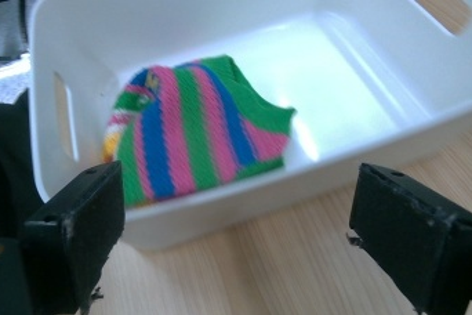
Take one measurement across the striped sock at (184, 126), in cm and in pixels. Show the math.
Physical size: about 13.0 cm
Edge pixels: (105, 146), (276, 105)
Apparent size = sqrt((276 - 105)^2 + (146 - 105)^2) = 176 px
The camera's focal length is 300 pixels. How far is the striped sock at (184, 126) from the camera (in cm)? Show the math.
Depth = focal length * physical size / apparent size = 300 * 13.0 / 176 = 22.2 cm
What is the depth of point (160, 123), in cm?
20.5
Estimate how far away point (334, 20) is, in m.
0.293
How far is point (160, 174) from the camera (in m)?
0.198
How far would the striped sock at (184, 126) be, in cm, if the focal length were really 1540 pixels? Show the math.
Depth = focal length * physical size / apparent size = 1540 * 13.0 / 176 = 113.8 cm
